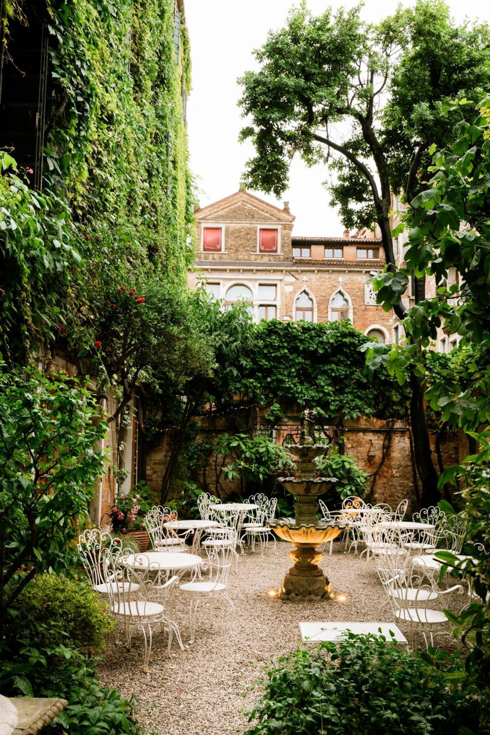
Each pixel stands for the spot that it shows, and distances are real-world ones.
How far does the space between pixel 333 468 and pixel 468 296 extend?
8.84 meters

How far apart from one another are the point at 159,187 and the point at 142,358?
396 cm

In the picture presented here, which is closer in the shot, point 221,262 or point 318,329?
point 318,329

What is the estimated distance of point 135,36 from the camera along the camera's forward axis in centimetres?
891

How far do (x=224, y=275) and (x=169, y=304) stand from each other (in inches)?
655

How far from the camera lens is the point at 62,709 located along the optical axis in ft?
8.54

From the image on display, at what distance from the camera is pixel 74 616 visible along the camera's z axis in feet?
13.1

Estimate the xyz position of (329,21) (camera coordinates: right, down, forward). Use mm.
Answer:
(1632, -6709, 11219)

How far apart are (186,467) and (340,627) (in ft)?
24.0

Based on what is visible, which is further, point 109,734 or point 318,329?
point 318,329

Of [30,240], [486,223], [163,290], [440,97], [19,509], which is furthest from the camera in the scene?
[440,97]

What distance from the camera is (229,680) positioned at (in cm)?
435

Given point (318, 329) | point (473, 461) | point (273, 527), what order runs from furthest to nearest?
point (318, 329) → point (273, 527) → point (473, 461)

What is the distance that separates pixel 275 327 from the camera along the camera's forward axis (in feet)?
40.0

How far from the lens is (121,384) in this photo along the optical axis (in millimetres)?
8859

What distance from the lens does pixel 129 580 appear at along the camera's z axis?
181 inches

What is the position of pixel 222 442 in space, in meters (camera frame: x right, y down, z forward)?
(-0.44, 1.49, 11.48)

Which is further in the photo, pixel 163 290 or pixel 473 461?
pixel 163 290

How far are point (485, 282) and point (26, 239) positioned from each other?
2.90 m

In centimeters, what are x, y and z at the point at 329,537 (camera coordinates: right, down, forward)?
(102, 204, 695)

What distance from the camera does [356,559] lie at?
925cm

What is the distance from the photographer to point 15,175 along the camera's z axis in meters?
4.25

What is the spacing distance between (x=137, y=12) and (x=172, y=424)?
712 cm
